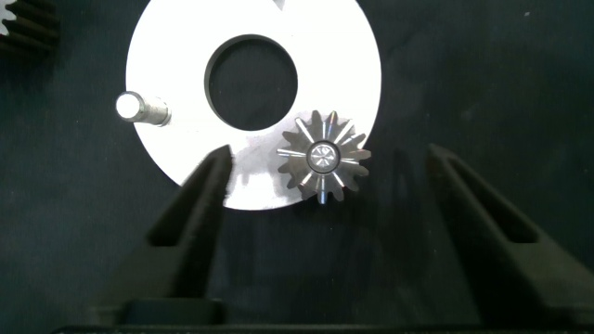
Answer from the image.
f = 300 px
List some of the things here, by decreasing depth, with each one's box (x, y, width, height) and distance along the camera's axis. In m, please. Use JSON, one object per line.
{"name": "silver metal disc", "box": [126, 0, 255, 210], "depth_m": 0.162}
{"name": "small metal gear", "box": [278, 110, 93, 94], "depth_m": 0.135}

